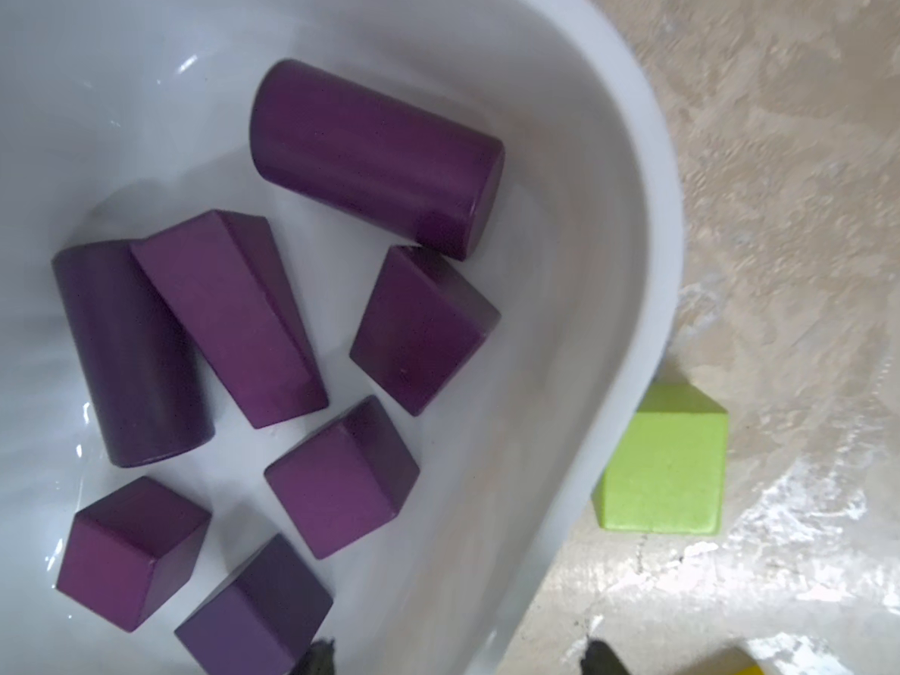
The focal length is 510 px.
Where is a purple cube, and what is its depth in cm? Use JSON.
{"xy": [132, 548], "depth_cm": 15.3}
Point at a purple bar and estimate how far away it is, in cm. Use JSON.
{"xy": [345, 144], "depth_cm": 12.4}
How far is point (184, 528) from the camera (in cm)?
16.9
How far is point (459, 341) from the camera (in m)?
0.124
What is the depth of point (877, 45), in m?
0.125
